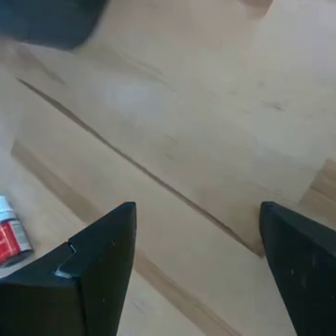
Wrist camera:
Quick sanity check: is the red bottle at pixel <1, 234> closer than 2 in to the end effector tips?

no

